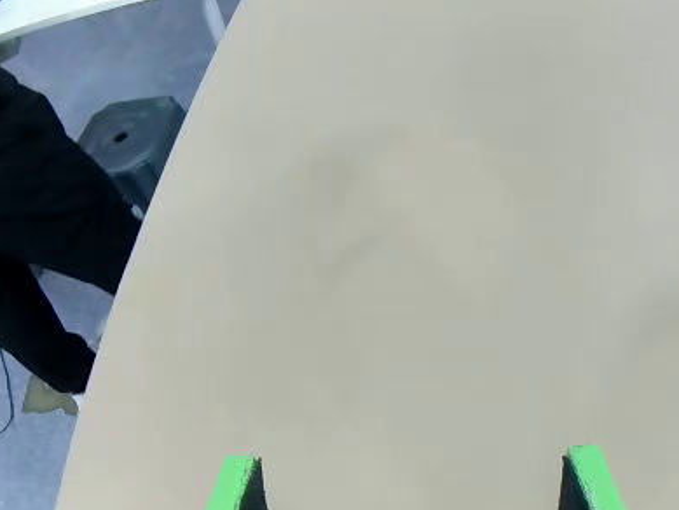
Please tell me the depth of the point at <231, 121> as seen from the camera. A rough figure will do. Spell it out.
Answer:
Sixty-one centimetres
Need to know if the point at <316, 7> is further from the camera than the point at <173, 205>. Answer yes or no.
Answer:
Yes
Nearer to camera: the point at <199, 23>, or the point at <110, 116>?
Answer:
The point at <110, 116>
Between the point at <517, 144> and the point at <348, 332>, which is at greater depth?
Answer:
The point at <517, 144>
what is distance between the point at <173, 205> and the point at <316, 7>
A rough figure will do. Spell it out.
Answer:
Thirty-two centimetres
